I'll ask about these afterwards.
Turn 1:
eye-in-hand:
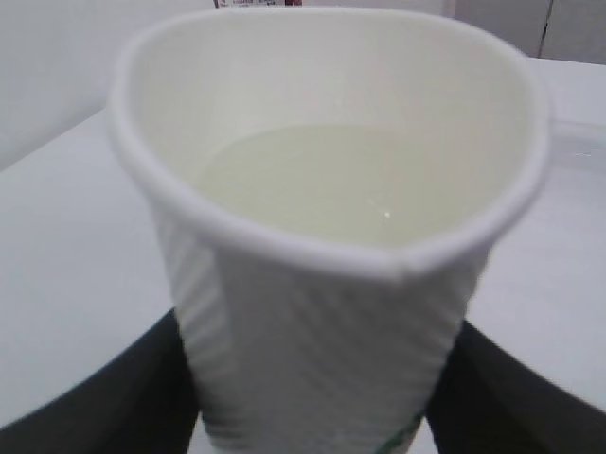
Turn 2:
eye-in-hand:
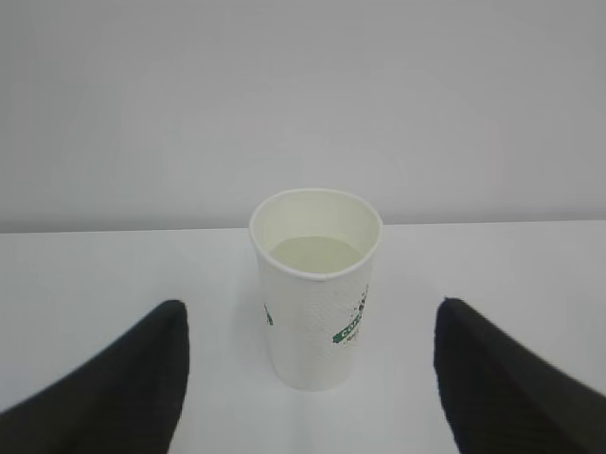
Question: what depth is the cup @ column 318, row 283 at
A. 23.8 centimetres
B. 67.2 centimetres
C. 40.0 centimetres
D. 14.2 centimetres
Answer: A

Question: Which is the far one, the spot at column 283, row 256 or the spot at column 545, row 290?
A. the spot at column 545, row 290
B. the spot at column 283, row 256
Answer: A

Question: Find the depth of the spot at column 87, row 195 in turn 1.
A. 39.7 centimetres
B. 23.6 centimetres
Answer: A

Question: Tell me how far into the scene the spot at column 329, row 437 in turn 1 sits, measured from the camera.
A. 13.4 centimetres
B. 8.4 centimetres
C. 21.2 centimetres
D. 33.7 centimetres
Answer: B

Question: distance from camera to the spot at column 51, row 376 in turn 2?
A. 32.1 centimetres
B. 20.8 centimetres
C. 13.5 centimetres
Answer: A

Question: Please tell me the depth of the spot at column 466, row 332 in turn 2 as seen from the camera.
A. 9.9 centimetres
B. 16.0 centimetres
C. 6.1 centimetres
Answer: A

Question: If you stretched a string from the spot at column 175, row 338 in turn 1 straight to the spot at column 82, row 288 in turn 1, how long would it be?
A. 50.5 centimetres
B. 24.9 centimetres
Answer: B

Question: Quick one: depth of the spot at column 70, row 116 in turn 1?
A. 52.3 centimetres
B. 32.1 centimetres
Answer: A

